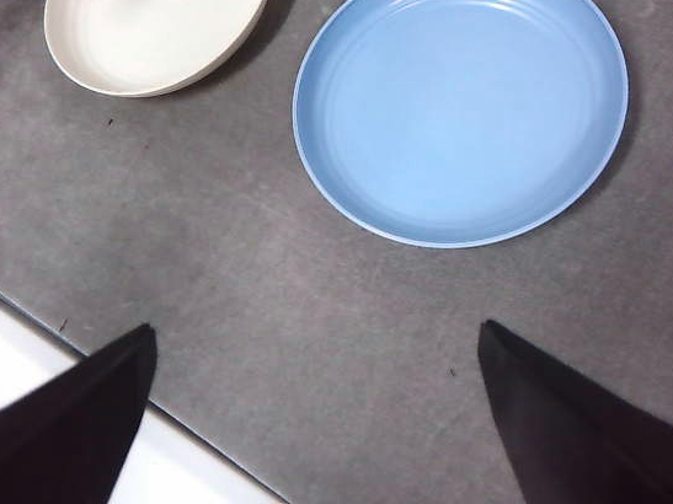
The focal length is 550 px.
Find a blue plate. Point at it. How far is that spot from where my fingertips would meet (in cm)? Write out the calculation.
Where the fingertips would meet: at (321, 340), depth: about 12.3 cm
Blue plate: at (461, 89), depth: about 36.5 cm
Ahead = object depth - fingertip depth = 36.5 - 12.3 = 24.2 cm
Right of the fingertips: about 9.4 cm
Down from the fingertips: about -10.8 cm
Straight-line distance = sqrt(ahead^2 + right^2 + down^2) = sqrt(24.2^2 + 9.4^2 + (-10.8)^2) = 28.1 cm
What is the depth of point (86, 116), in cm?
44.8
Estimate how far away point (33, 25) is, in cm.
49.8
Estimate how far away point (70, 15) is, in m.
0.464
